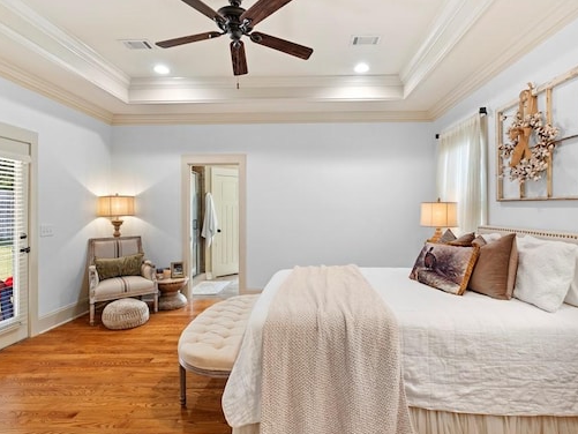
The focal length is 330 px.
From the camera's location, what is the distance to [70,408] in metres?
2.29

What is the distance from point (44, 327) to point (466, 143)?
494 centimetres

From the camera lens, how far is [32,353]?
3178 mm

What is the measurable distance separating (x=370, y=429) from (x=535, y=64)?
2806mm

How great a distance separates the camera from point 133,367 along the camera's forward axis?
2814 millimetres

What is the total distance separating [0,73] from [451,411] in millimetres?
4436

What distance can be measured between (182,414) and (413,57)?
3729mm

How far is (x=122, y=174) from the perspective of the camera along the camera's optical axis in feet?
15.9

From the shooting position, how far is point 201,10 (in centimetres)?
211

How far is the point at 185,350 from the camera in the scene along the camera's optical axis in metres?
2.08

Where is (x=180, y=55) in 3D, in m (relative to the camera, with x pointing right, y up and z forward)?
(-1.13, 1.70, 3.48)

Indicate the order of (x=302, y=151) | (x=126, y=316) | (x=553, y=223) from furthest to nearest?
(x=302, y=151) → (x=126, y=316) → (x=553, y=223)

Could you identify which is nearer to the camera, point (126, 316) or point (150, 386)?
point (150, 386)

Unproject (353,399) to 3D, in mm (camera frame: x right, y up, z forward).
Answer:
(326, -910, 1653)

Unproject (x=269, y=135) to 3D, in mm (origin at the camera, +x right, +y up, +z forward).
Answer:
(-269, 1162, 4673)

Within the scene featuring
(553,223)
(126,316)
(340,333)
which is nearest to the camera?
(340,333)

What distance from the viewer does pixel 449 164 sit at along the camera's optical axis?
3870 millimetres

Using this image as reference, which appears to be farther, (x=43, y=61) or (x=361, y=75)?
(x=361, y=75)

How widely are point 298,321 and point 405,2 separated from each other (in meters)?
2.49

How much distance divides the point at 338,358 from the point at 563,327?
1171mm

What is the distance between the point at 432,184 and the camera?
449 cm

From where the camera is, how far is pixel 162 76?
4.11 meters

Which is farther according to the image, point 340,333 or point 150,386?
point 150,386
